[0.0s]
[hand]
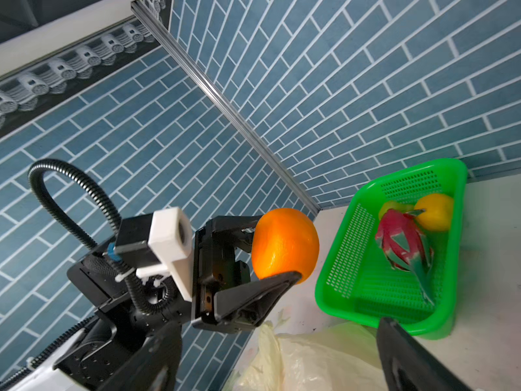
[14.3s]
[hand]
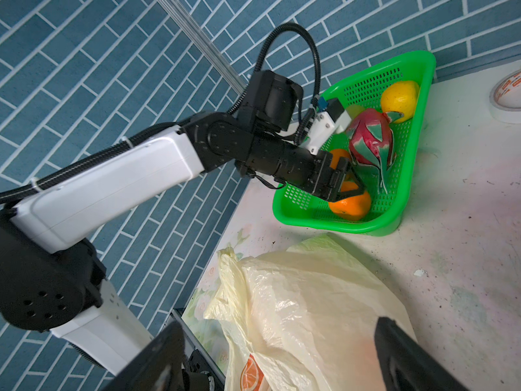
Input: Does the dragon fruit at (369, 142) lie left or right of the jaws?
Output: I'm going with right.
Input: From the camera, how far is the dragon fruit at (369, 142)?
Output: I'd estimate 41.8 cm.
